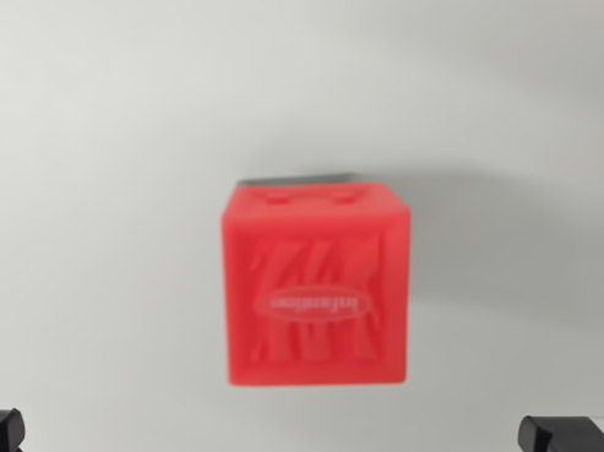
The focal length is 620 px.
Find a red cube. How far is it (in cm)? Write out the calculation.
Pixel: (319, 251)
Edge pixels: (226, 283), (407, 283)
Span in pixels = 407 - 226 = 181 px
Real span ≈ 5.3 cm
Depth = focal length * real span / span in pixels = 620 * 5.3 / 181 = 18.2 cm
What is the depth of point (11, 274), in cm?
29.3
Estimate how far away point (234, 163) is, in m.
0.278
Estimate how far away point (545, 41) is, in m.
0.264
